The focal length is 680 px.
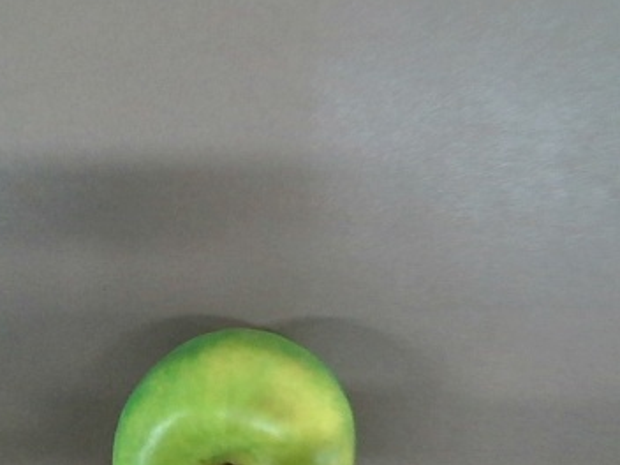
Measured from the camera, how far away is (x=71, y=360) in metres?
0.262

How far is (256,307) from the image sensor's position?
25.8cm

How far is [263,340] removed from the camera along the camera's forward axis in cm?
21.8

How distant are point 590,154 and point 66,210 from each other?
0.635 ft

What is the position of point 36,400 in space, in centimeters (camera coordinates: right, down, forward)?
(-11.0, 6.7, 26.4)

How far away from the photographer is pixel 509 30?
0.248m

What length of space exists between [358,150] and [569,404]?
125 millimetres

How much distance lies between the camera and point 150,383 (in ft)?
0.679

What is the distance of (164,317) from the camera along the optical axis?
25.9 centimetres

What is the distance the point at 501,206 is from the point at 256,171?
3.55 inches

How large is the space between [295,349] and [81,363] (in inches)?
3.70

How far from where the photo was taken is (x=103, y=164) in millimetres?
256

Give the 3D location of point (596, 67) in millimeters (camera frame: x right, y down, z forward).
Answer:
(100, -57, 248)

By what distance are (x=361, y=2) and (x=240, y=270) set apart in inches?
4.11

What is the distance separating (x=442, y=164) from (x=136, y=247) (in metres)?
0.118

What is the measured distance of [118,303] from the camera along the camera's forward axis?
0.260 m

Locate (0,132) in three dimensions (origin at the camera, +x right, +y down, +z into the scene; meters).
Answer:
(-0.116, -0.037, 0.256)

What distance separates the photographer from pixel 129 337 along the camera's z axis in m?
0.260
